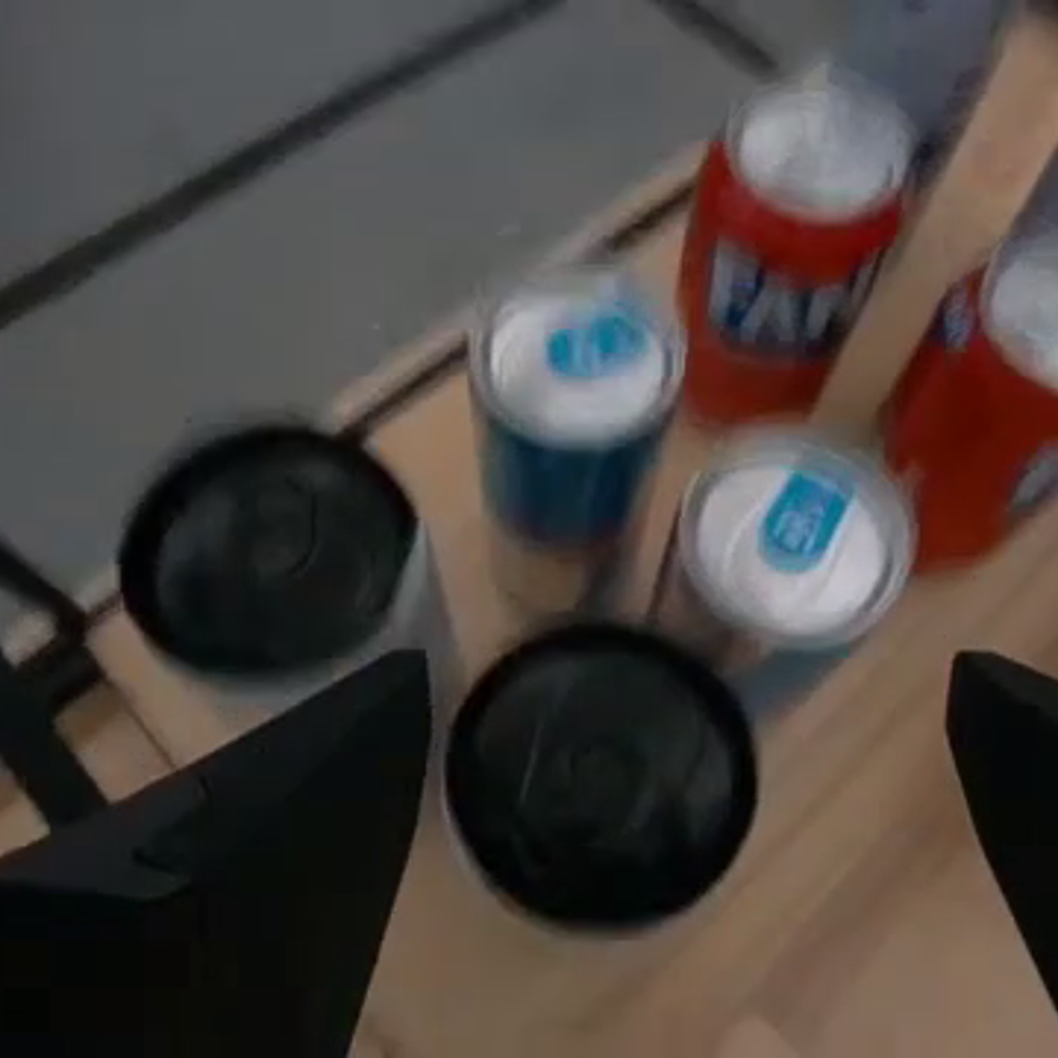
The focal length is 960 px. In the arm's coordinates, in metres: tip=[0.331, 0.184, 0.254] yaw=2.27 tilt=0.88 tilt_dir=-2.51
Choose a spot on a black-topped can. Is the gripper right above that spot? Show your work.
Black-topped can: pixel (592, 771)
Spot straight below the gripper: (656, 822)
Gap right in the picture ≈ -0.010 m
Gap up in the picture ≈ 0.008 m
Picture right, in the arm's axes = (cos(yaw), sin(yaw)) = (cos(2.27), sin(2.27)) = (-0.644, 0.765)
Picture up, in the arm's axes = (-sin(yaw), cos(yaw)) = (-0.765, -0.644)
Move = gap right · picture right + gap up · picture up = -0.010 · (-0.644, 0.765) + 0.008 · (-0.765, -0.644) = (0.000, -0.013) m
Goal = tip + move = (0.331, 0.184) + (0.000, -0.013) = (0.331, 0.171) m
Length of the move = √(0.000² + (-0.013)²) = 0.013 m
Lined up (within 0.02 m)? 0.013 < 0.02, so yes
